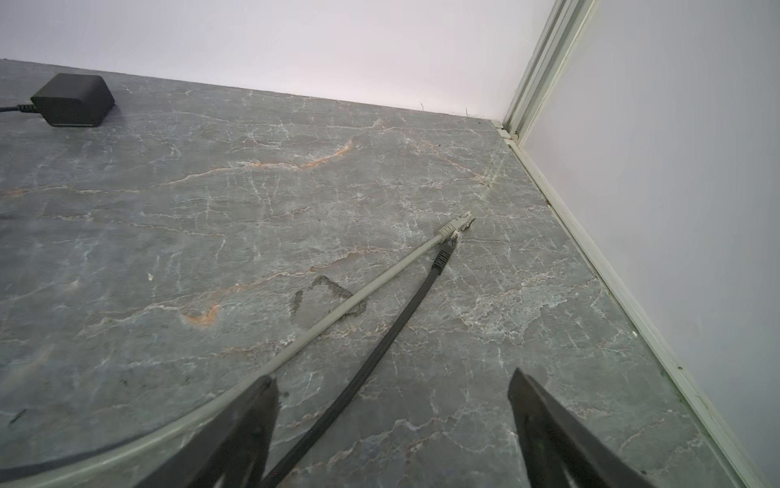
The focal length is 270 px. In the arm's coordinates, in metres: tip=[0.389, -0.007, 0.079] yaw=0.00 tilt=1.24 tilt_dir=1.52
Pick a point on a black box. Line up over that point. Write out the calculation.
Black box: at (74, 100)
Spot straight below the gripper: (373, 434)
Error right in the image ≈ -0.278 m
Error up in the image ≈ 0.222 m
Image right, in the arm's axes = (cos(yaw), sin(yaw)) = (cos(0.00), sin(0.00)) = (1.000, 0.000)
Image up, in the arm's axes = (-sin(yaw), cos(yaw)) = (0.000, 1.000)
Move = error right × image right + error up × image up = -0.278 × (1.000, 0.000) + 0.222 × (0.000, 1.000) = (-0.278, 0.222) m
Goal = tip + move = (0.389, -0.007) + (-0.278, 0.222) = (0.111, 0.215) m
Length of the move = √((-0.278)² + 0.222²) = 0.356 m
Lined up to begin with (within 0.02 m)? 0.356 ≥ 0.02, so no
